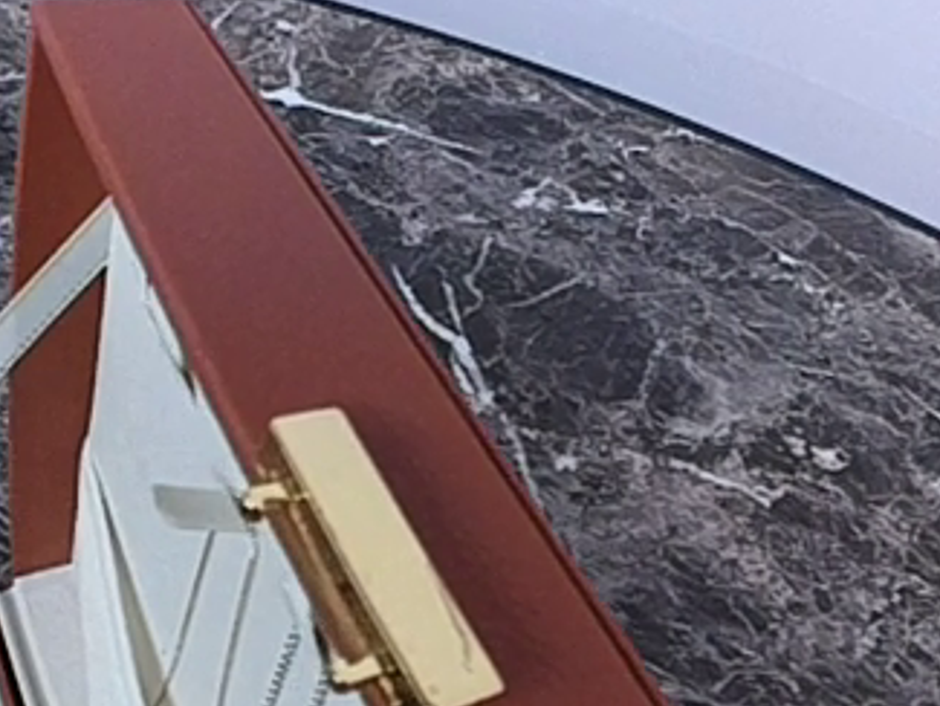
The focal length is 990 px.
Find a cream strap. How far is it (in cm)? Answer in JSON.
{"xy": [30, 313], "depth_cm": 17.5}
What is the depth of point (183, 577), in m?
0.184
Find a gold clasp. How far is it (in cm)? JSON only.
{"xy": [397, 632], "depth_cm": 8.5}
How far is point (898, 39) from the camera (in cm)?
41.8
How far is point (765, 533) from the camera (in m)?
0.357
